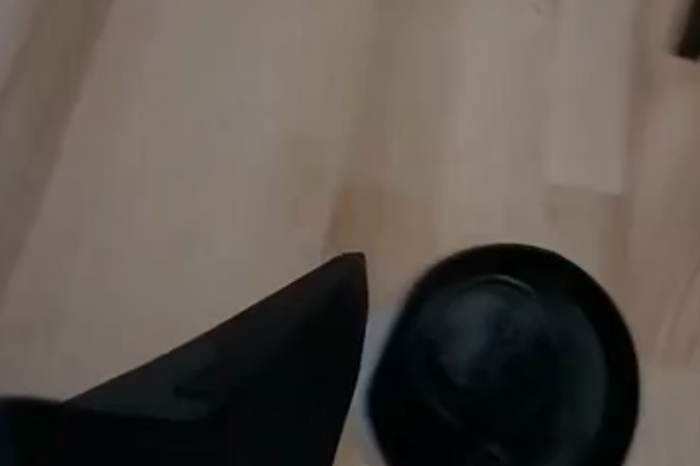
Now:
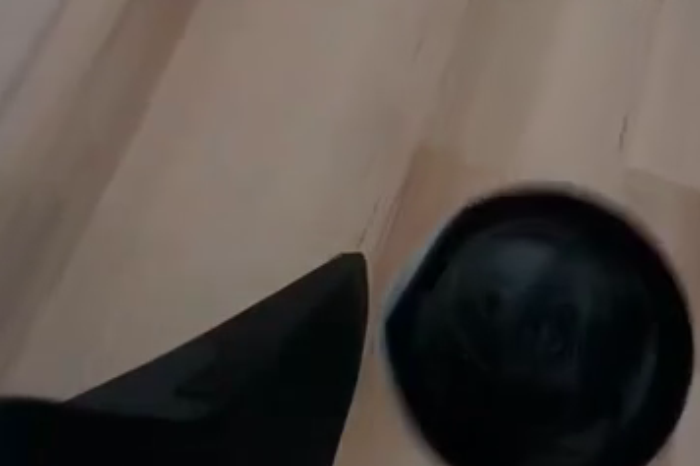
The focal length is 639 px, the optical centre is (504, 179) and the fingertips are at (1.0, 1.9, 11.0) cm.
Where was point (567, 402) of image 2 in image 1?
[528, 439]
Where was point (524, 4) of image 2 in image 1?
[426, 35]
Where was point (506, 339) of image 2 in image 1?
[475, 392]
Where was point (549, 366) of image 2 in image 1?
[510, 412]
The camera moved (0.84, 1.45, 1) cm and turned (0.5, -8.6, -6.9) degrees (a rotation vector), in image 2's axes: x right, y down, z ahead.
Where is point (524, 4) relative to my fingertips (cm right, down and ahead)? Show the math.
In image 1: (426, 35)
Lens distortion: small
With the camera's turn undone = (426, 35) rotated by (-0.5, 8.6, 6.9) degrees = (540, 39)
Parallax in y = 39 - 4 = 35 px
Pixels from centre = 39 - 179 = -140 px
Depth = (focal length * move down - pixels from centre * move ahead) / parallax = (639 * 1.45 - (-140) * 1) / 35 = (926.55 - (-140)) / 35 = 1066.55 / 35 = 30.5 cm
Right of the camera = (x - centre x) * depth / focal length = (524 - 504) * 30.5 / 639 = 1.0 cm
Down from the camera = (y - centre y) * depth / focal length = (4 - 179) * 30.5 / 639 = -8.4 cm
Offset = (right, down, depth) - fingertips = (1.0, -8.4, 30.5) - (1.0, 1.9, 11.0) = (0.0, -10.3, 19.5) cm
Between the fingers? no
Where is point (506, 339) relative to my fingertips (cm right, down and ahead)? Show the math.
In image 1: (475, 392)
Lens distortion: small
With the camera's turn undone = (475, 392) rotated by (-0.5, 8.6, 6.9) degrees = (545, 399)
Parallax in y = 399 - 339 = 60 px
Pixels from centre = 399 - 179 = 220 px
Depth = (focal length * move down - pixels from centre * move ahead) / parallax = (639 * 1.45 - 220 * 1) / 60 = (926.55 - 220) / 60 = 706.55 / 60 = 11.8 cm
Right of the camera = (x - centre x) * depth / focal length = (506 - 504) * 11.8 / 639 = 0.0 cm
Down from the camera = (y - centre y) * depth / focal length = (339 - 179) * 11.8 / 639 = 3.0 cm
Offset = (right, down, depth) - fingertips = (0.0, 3.0, 11.8) - (1.0, 1.9, 11.0) = (-1.0, 1.1, 0.8) cm
Between the fingers? maybe
